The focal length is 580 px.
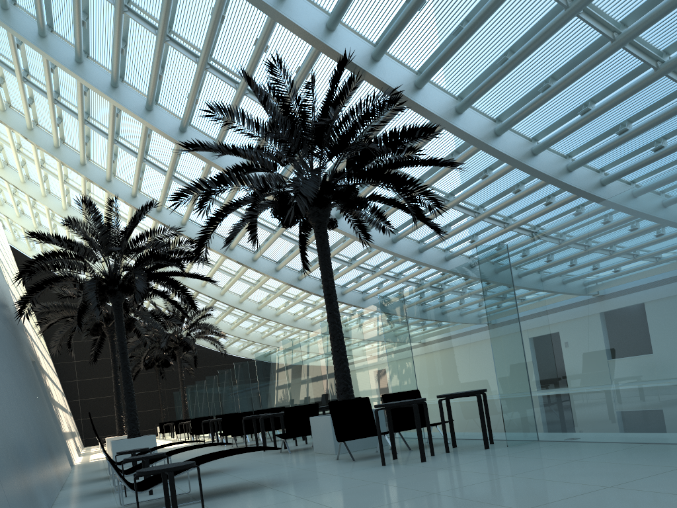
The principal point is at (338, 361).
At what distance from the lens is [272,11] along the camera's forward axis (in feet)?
32.8

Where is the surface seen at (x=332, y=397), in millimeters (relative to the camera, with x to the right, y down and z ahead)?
(-123, 787, 12639)

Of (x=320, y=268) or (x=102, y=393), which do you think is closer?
(x=320, y=268)

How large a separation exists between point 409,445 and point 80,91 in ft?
44.2

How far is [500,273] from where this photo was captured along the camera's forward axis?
25.0 ft

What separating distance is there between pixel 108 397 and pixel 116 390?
18.9 meters

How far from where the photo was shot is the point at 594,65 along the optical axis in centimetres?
936

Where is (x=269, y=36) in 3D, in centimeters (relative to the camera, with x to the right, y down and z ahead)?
(-132, -621, 1104)

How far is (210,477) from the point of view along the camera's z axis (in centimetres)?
872

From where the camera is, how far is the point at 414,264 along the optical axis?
20.0m

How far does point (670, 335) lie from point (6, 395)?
7.79 metres

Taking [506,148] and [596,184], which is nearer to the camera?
[506,148]

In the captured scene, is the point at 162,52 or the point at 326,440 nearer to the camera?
the point at 326,440

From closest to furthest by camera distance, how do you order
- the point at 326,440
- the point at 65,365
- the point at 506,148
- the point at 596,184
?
1. the point at 326,440
2. the point at 506,148
3. the point at 596,184
4. the point at 65,365

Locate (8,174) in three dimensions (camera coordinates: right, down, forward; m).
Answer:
(-14.08, -7.94, 24.58)

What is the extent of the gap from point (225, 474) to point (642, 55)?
9272 millimetres

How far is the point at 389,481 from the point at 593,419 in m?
2.61

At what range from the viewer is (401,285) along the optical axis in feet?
73.7

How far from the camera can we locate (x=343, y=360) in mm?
10227

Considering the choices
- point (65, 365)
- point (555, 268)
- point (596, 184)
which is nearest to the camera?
point (555, 268)

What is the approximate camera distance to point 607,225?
624 cm

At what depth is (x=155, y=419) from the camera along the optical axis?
37881 mm

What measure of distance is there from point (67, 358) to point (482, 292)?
33.9m
